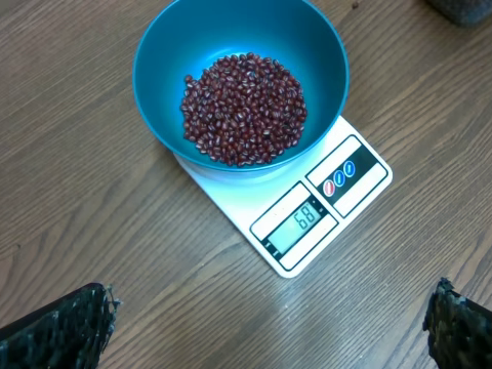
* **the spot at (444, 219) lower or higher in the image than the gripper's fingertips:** higher
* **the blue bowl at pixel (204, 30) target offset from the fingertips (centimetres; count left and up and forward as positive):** 6.3, 6.6, 26.2
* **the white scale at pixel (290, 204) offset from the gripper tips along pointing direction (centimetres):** 20.2
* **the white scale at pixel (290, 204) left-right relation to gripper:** right
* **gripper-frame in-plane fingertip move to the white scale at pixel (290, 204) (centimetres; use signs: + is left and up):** -1.6, -8.1
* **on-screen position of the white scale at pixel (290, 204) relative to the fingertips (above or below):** above
